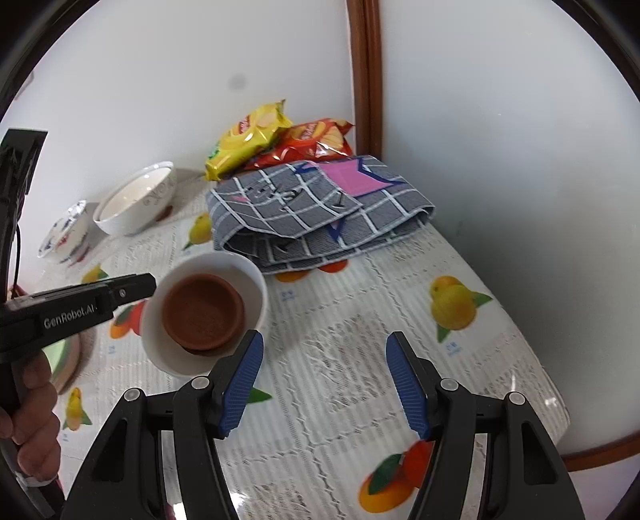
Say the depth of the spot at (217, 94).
0.379 metres
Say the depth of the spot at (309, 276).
0.265 metres
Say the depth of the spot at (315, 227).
0.266 metres
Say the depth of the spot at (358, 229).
0.276 metres
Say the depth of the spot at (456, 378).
0.181 metres
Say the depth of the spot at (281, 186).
0.315 metres
